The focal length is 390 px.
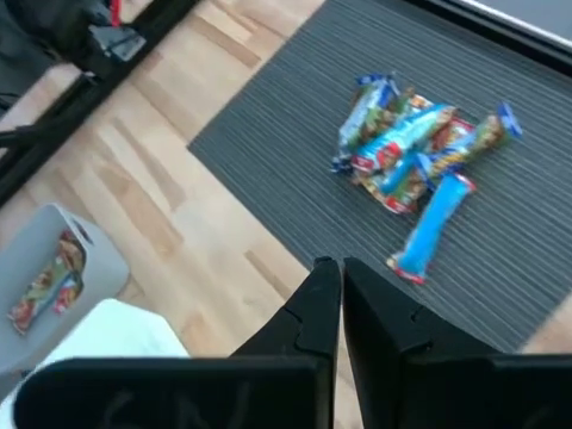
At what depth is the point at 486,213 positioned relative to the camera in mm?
397

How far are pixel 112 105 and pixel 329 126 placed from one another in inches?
15.75

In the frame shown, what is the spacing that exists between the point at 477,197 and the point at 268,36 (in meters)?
0.396

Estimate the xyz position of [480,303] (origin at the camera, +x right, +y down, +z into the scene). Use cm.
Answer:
(19.3, 8.8, 37.3)

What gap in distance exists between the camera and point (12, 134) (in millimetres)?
634

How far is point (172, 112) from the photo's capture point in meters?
0.620

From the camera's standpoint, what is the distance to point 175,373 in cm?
3.5

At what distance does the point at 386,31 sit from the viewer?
520 mm

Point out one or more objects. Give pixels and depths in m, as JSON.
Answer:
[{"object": "single blue-wrapped bar", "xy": [433, 223], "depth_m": 0.386}]

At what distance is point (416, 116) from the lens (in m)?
0.427

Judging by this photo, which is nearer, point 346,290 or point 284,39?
point 346,290

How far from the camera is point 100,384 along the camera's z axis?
0.035 m

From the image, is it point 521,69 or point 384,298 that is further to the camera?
point 521,69

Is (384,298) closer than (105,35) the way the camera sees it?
Yes

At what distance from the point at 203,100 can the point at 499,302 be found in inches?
19.19

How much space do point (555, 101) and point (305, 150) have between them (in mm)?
292

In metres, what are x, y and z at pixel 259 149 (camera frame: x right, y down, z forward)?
(-0.036, -0.089, 0.534)

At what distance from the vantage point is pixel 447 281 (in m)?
0.391
